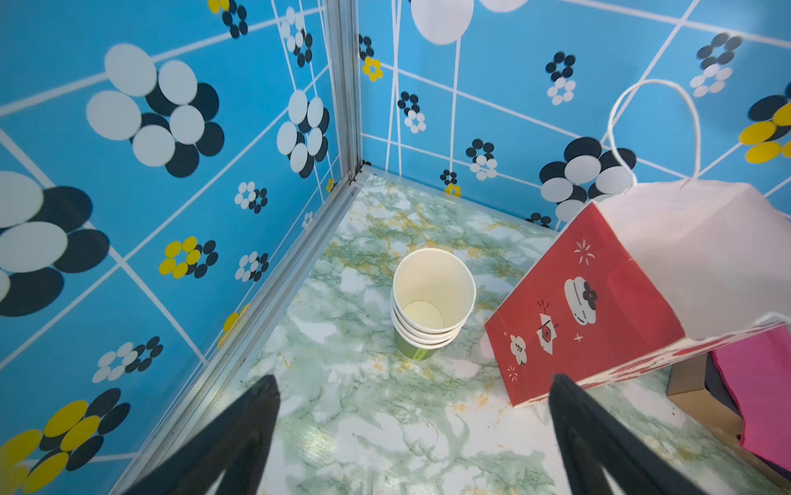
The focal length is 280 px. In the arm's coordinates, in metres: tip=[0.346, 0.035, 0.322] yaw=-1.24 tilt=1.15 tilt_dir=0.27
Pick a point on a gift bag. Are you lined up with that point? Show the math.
Gift bag: at (633, 310)
Going straight down, the gripper lands at: (376, 448)
Gap right in the image: about 0.172 m
Gap up in the image: about 0.063 m
Image right, in the arm's axes = (cos(yaw), sin(yaw)) = (cos(-1.24), sin(-1.24)) = (0.325, -0.946)
Image up, in the arm's axes = (-sin(yaw), cos(yaw)) = (0.946, 0.325)
Move = gap right * image right + gap up * image up = 0.172 * (0.325, -0.946) + 0.063 * (0.946, 0.325) = (0.115, -0.142) m
New position = tip + move = (0.346, 0.035) + (0.115, -0.142) = (0.461, -0.107) m
Length of the move = sqrt(0.115^2 + (-0.142)^2) = 0.183 m
Lined up (within 0.02 m)? 0.183 >= 0.02, so no
